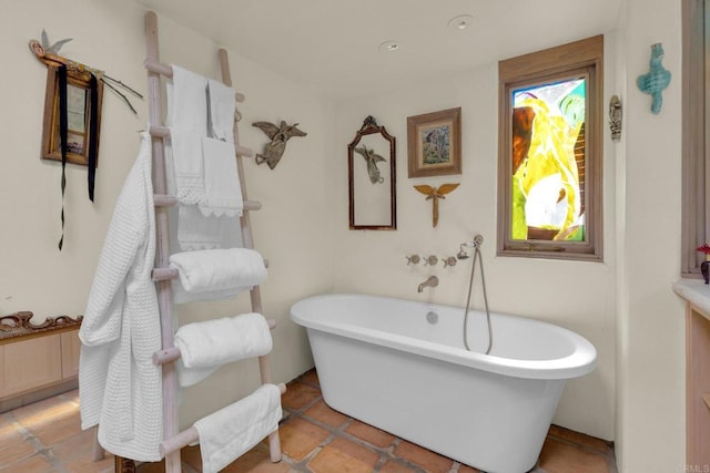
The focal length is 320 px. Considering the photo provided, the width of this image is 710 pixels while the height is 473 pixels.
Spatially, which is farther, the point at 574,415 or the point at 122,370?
the point at 574,415

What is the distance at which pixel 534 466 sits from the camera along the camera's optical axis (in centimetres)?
165

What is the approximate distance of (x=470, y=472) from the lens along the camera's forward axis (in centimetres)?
160

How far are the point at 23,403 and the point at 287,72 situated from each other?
2.29m

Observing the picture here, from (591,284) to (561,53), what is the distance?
55.0 inches

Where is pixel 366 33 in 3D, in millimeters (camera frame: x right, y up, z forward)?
(66, 1144, 1826)

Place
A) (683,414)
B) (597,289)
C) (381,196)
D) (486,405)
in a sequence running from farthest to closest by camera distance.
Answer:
(381,196)
(597,289)
(486,405)
(683,414)

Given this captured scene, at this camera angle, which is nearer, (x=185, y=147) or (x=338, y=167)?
(x=185, y=147)

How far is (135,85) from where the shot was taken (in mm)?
1593

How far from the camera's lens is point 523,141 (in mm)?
2166

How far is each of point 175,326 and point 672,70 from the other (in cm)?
226

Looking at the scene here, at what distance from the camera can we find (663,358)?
1.25 meters

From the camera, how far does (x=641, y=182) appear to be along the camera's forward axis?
1273 millimetres

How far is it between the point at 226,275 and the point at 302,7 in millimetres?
1356

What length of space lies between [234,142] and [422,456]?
1968 millimetres

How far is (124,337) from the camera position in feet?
4.28

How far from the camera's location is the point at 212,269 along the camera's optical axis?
142 cm

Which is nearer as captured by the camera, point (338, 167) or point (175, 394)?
point (175, 394)

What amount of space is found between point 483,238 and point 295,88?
1.78 metres

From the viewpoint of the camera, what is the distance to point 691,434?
117 centimetres

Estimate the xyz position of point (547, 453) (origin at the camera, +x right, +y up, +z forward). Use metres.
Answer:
(1.04, -1.18, 1.75)

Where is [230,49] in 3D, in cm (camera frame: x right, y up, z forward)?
(-77, 116, 200)

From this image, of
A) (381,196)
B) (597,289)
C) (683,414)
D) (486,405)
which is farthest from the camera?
(381,196)
